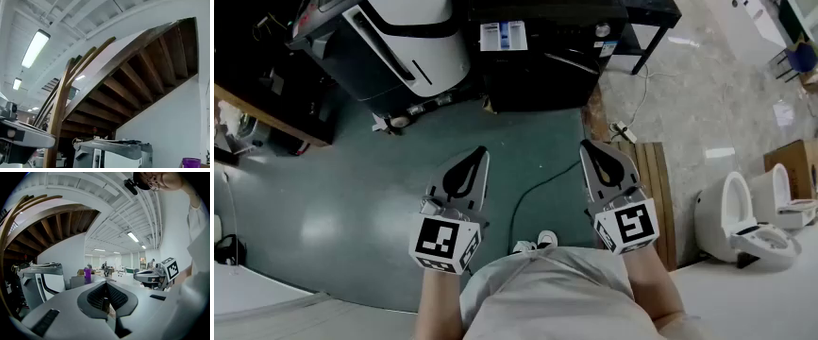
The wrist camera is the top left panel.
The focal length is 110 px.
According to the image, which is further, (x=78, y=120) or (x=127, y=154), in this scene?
(x=78, y=120)

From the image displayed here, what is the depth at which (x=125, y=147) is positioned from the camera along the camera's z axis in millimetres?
854

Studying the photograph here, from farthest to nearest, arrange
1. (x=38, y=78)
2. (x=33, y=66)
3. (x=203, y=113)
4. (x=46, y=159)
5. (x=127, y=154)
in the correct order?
(x=38, y=78) → (x=33, y=66) → (x=203, y=113) → (x=46, y=159) → (x=127, y=154)

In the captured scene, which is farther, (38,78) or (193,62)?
(38,78)

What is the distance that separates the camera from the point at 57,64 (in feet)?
7.750

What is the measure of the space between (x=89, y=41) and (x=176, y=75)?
1624 mm

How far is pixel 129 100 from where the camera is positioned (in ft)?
6.090

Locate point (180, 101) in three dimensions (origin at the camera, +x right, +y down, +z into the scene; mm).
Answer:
(1438, 245, 1771)

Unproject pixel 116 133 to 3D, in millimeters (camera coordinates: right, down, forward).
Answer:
(238, 1111, 2252)

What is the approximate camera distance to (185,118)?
1.560 meters

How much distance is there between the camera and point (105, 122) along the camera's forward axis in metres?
2.212

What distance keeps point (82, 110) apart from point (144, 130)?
1277mm

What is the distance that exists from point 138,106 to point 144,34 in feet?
4.411

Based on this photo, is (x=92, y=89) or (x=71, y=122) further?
(x=71, y=122)

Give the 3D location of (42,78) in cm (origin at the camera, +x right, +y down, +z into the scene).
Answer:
(-175.6, -22.6, 305.8)

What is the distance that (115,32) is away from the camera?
144.5cm

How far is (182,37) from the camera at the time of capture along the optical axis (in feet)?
4.482

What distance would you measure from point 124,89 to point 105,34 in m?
0.841

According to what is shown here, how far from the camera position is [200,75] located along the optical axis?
157.9 cm

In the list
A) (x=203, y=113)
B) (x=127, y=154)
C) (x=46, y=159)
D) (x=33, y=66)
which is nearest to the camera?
(x=127, y=154)

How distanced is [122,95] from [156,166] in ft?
4.878

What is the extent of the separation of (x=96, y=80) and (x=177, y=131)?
164.7cm

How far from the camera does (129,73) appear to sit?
4.879 ft
